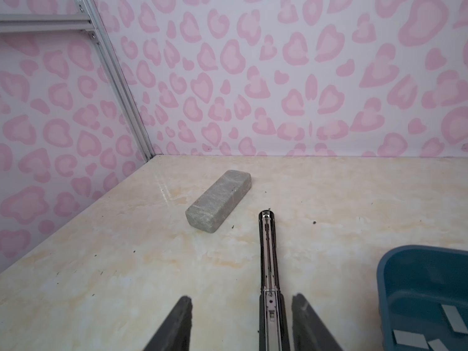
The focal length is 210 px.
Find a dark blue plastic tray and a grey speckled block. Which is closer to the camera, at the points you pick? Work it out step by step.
Dark blue plastic tray: pixel (395, 258), depth: about 22.8 cm
Grey speckled block: pixel (219, 201), depth: about 41.1 cm
Depths: 22.8 < 41.1
Closer: dark blue plastic tray
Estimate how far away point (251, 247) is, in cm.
35.3
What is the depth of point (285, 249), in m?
0.34
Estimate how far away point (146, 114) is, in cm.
73.9
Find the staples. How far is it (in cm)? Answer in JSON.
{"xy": [453, 318], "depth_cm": 21.9}
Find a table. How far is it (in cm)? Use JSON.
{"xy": [88, 291], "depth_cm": 34.3}
